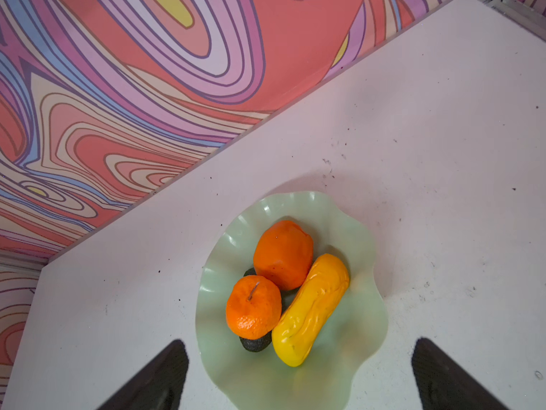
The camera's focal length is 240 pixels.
Q: In this photo, which way must the bowl at (275, 392) travel vertically to reach the orange at (282, 258): up or down?
A: Up
Q: With the dark bumpy avocado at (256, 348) as the fixed target, is the orange at (282, 258) moved down or up in the image?
A: Down
Q: To avoid a collision with the dark bumpy avocado, should the gripper sidestep left or right?
A: Right
Q: Looking at the picture, are the fingertips to the right or to the left of the bowl at (275, 392)?
A: Right
